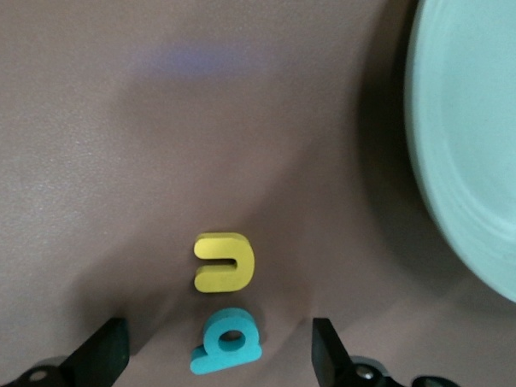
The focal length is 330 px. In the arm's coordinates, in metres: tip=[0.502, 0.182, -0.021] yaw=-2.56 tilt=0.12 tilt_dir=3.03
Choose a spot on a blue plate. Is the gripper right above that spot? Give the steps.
Blue plate: pixel (461, 57)
Where the gripper would land: (222, 326)
Offset right in the image ≈ 0.096 m
Offset up in the image ≈ 0.122 m
Image right, in the arm's axes = (cos(yaw), sin(yaw)) = (cos(-2.56), sin(-2.56)) = (-0.836, -0.549)
Image up, in the arm's axes = (-sin(yaw), cos(yaw)) = (0.549, -0.836)
Move = offset right × image right + offset up × image up = 0.096 × (-0.836, -0.549) + 0.122 × (0.549, -0.836) = (-0.013, -0.155) m
New position = tip + move = (0.502, 0.182) + (-0.013, -0.155) = (0.489, 0.027) m
Length of the move = √((-0.013)² + (-0.155)²) = 0.156 m
Lined up (within 0.02 m)? 0.156 ≥ 0.02, so no
